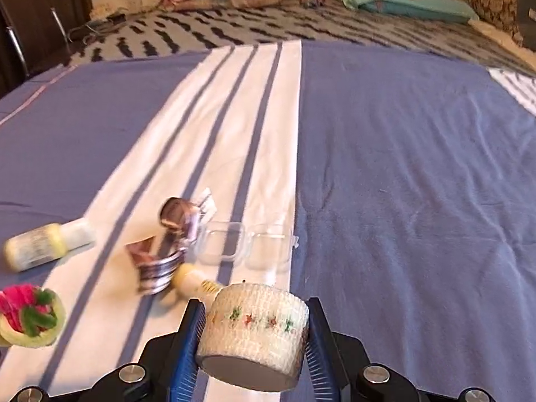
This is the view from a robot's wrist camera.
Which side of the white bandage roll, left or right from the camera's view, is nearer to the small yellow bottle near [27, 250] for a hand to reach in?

left

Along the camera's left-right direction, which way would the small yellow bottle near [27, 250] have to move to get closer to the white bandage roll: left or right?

right

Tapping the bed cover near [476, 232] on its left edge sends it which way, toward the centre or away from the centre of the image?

away from the centre

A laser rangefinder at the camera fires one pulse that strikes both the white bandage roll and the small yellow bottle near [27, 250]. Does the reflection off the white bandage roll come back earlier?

yes

